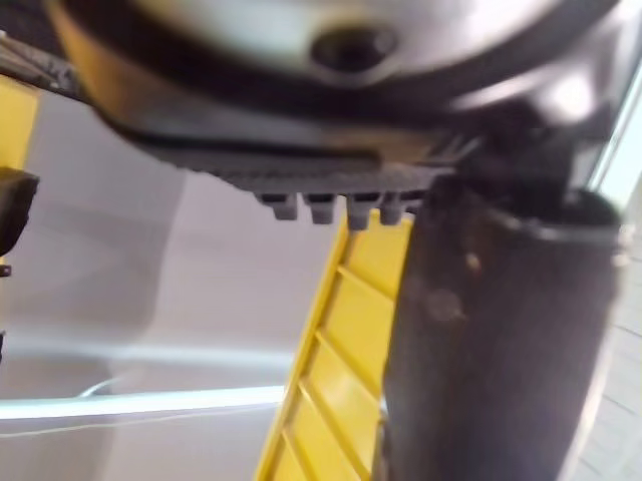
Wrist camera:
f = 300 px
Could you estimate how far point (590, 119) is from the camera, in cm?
About 4.7 cm.
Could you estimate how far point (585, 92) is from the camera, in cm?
About 4.6 cm.
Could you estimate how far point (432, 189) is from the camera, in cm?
About 6.4 cm.
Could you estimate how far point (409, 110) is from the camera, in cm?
About 4.9 cm.
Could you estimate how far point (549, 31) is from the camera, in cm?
About 4.1 cm.
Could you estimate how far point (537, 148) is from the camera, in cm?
About 5.0 cm.
